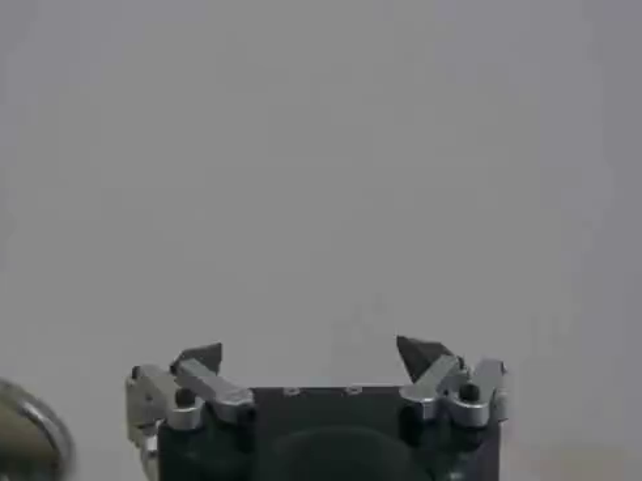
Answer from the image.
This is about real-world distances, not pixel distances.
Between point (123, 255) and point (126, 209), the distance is 0.07 metres.
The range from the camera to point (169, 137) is 0.63 metres.
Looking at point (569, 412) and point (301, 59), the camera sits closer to point (569, 412).
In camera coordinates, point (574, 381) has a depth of 0.48 metres.
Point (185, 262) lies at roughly 0.59 metres from the camera.
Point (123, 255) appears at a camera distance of 0.62 metres.
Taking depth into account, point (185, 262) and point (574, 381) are 0.50 metres apart.
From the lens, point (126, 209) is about 0.63 metres away.
